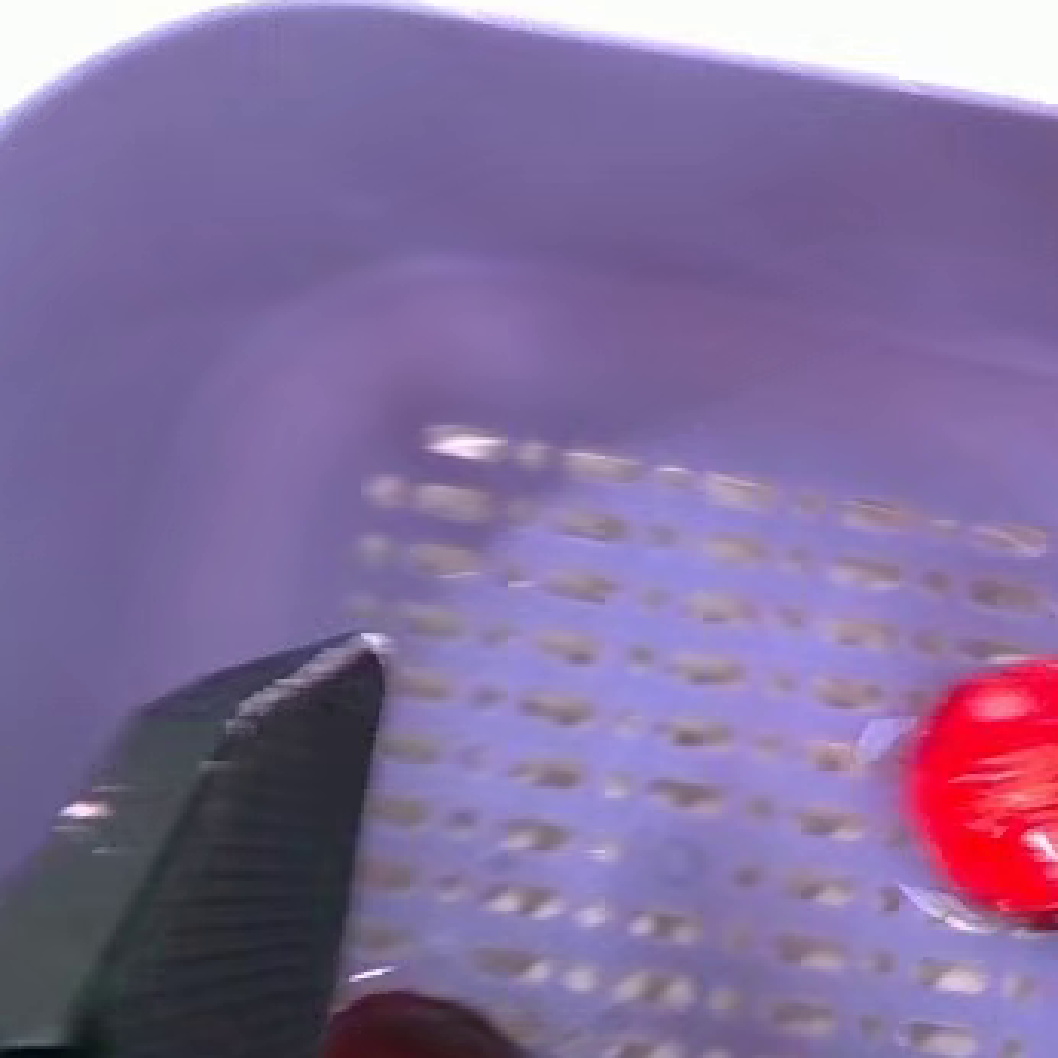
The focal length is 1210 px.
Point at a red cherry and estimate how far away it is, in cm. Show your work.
Pixel: (1041, 759)
Edge pixels: (1042, 662), (1042, 924)
Apparent size = 924 − 662 = 262 px
Physical size ≈ 3.1 cm
Depth = focal length × physical size ÷ apparent size = 1210 × 3.1 ÷ 262 = 14.3 cm
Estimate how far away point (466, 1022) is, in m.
0.145
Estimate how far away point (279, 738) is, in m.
0.080
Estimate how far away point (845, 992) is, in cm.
15.0
